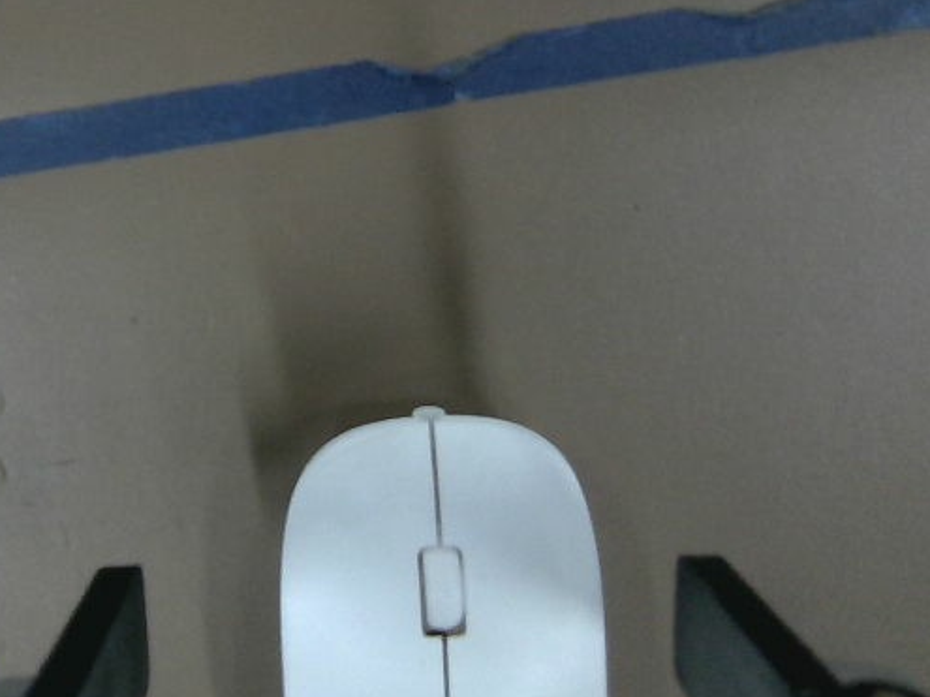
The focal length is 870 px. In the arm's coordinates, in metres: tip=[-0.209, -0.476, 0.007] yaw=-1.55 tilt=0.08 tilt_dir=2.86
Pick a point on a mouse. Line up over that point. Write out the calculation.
Mouse: pixel (442, 592)
Going straight down, the gripper lands at: (406, 585)
Error right in the picture ≈ 0.005 m
Error up in the picture ≈ 0.004 m
Picture right, in the arm's axes = (cos(yaw), sin(yaw)) = (cos(-1.55), sin(-1.55)) = (0.021, -1.000)
Picture up, in the arm's axes = (-sin(yaw), cos(yaw)) = (1.000, 0.021)
Move = error right × picture right + error up × picture up = 0.005 × (0.021, -1.000) + 0.004 × (1.000, 0.021) = (0.004, -0.005) m
Goal = tip + move = (-0.209, -0.476) + (0.004, -0.005) = (-0.205, -0.481) m
Distance to move = √(0.004² + (-0.005)²) = 0.006 m
Lined up to begin with (within 0.02 m)? 0.006 < 0.02, so yes
